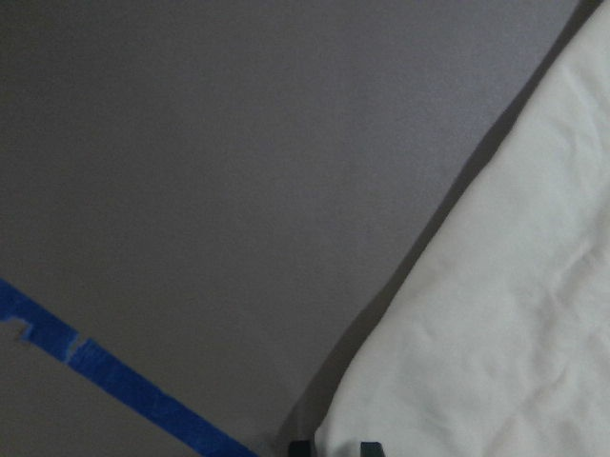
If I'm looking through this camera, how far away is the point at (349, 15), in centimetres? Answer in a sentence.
Relative to the camera, the point at (349, 15) sits at a depth of 15.8 cm.
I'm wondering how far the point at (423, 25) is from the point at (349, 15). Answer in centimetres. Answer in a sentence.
The point at (349, 15) and the point at (423, 25) are 3.0 cm apart.
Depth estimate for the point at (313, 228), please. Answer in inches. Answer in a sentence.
The point at (313, 228) sits 6.3 in from the camera.
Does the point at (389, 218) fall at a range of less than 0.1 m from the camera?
No
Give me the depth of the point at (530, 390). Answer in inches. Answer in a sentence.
The point at (530, 390) sits 7.6 in from the camera.
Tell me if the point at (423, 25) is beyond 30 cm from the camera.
No
